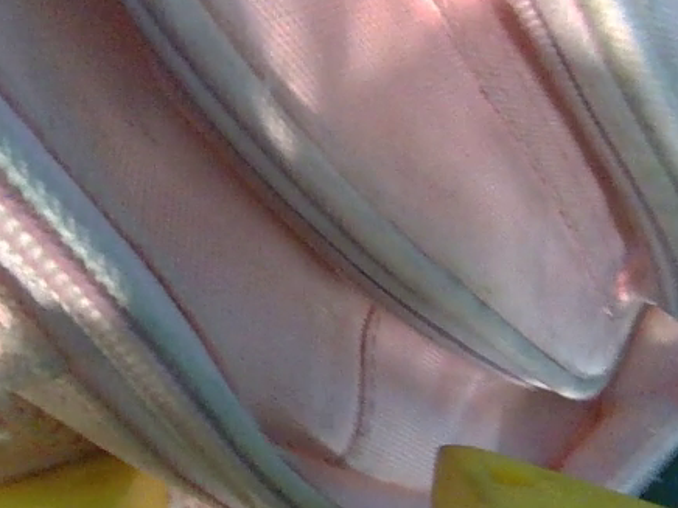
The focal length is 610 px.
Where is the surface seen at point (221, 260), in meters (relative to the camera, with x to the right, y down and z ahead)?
(-0.016, 0.001, 0.081)

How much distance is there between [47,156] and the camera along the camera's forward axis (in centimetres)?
5.6

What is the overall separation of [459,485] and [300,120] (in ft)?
0.173

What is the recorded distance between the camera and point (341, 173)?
0.085 m

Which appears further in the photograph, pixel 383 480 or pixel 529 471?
pixel 383 480

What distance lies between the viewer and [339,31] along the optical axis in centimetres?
8.2

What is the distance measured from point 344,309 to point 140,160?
0.041 m

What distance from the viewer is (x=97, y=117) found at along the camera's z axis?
6.7 cm

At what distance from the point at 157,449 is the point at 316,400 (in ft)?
0.100

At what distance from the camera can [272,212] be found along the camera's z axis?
0.086 meters

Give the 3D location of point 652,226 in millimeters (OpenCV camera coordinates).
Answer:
(58, -5, 117)

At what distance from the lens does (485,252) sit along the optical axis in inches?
4.14

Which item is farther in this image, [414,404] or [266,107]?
[414,404]

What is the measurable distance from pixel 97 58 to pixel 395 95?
0.043 meters

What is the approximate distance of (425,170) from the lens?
0.315ft

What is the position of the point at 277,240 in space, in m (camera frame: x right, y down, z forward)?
(-0.009, -0.002, 0.088)

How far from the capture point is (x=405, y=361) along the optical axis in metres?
0.107

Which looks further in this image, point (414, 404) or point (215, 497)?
point (414, 404)

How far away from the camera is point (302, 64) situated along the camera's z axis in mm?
78

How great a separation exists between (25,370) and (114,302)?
0.012 metres
